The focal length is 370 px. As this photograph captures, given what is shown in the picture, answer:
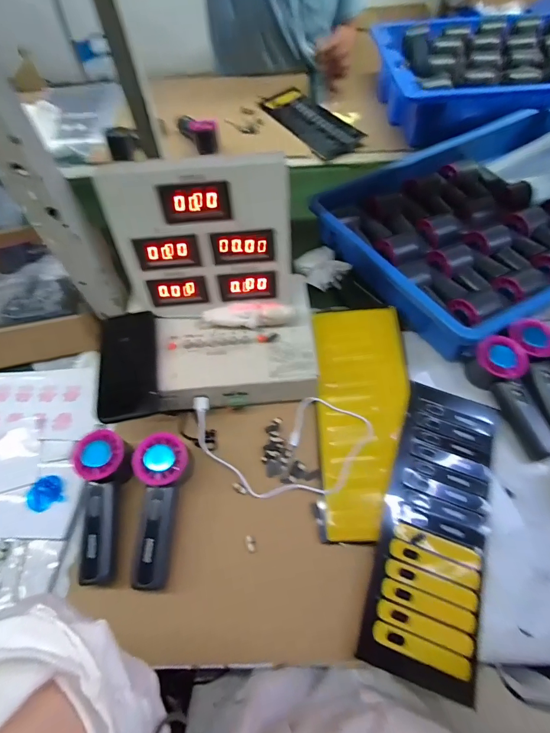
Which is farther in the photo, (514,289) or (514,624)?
(514,289)

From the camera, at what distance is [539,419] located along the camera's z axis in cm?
44.4

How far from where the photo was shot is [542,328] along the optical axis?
473 mm

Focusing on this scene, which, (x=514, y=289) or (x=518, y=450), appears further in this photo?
(x=514, y=289)

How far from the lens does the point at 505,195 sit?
0.668m

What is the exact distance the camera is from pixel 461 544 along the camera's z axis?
1.303ft

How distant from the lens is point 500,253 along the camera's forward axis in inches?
22.41

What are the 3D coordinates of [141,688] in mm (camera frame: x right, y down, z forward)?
(-79, 190, 217)

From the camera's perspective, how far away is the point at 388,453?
45.0cm

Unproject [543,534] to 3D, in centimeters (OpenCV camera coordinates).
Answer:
(30.2, 18.9, 41.3)

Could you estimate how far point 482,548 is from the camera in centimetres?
39.6

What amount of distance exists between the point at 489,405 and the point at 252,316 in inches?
13.00

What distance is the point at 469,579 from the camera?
38.1 centimetres

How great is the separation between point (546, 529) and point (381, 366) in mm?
258

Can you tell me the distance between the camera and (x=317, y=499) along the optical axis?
1.403 ft

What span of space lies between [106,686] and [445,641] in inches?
13.25

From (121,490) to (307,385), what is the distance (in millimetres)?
260

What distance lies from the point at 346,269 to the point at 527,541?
0.442 metres

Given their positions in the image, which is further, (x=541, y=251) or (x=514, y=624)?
(x=541, y=251)

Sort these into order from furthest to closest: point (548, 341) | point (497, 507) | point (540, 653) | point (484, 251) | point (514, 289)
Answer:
point (484, 251) > point (514, 289) > point (548, 341) > point (497, 507) > point (540, 653)

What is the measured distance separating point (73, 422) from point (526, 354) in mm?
597

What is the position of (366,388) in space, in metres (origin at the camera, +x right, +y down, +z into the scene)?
(0.122, 0.029, 0.485)

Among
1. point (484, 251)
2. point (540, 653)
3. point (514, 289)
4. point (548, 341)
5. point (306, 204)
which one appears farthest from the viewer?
point (306, 204)
